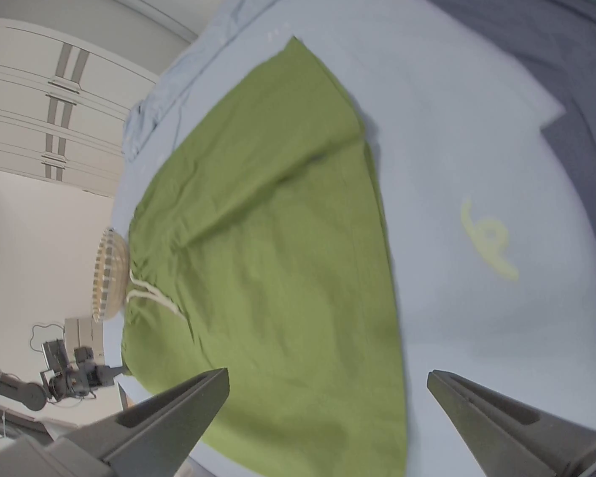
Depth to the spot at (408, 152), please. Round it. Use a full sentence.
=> From the viewpoint of this photo, the spot at (408, 152) is 13 centimetres away.
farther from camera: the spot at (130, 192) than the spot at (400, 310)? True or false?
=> true
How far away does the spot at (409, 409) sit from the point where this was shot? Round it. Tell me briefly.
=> The depth of the spot at (409, 409) is 9 centimetres.
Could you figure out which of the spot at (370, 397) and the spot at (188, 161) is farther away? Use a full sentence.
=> Comparing the spot at (188, 161) and the spot at (370, 397), the more distant object is the spot at (188, 161).
